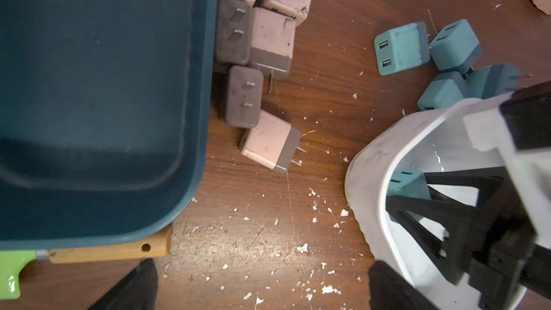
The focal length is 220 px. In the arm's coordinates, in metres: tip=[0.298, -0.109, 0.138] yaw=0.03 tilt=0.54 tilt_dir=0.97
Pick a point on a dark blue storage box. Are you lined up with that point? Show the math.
Dark blue storage box: at (82, 61)
Spot straight below the gripper: (218, 183)
Error right in the picture ≈ -0.102 m
Error up in the picture ≈ 0.097 m
Picture right, in the arm's axes = (cos(yaw), sin(yaw)) = (cos(0.03), sin(0.03)) = (1.000, 0.030)
Picture up, in the arm's axes = (-sin(yaw), cos(yaw)) = (-0.030, 1.000)
Move = error right × picture right + error up × picture up = -0.102 × (1.000, 0.030) + 0.097 × (-0.030, 1.000) = (-0.105, 0.094) m
Goal = tip + move = (0.298, -0.109) + (-0.105, 0.094) = (0.193, -0.015) m
Length of the move = √((-0.105)² + 0.094²) = 0.141 m
Lined up (within 0.02 m)? 0.141 ≥ 0.02, so no
